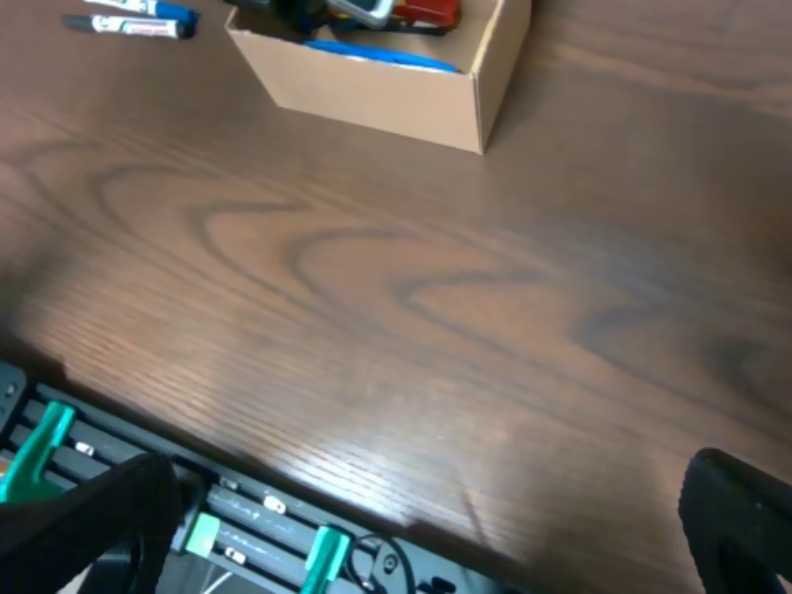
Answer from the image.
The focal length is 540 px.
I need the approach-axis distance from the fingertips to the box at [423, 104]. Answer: 340 mm
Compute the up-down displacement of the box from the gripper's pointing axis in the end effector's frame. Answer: Up: 35 mm
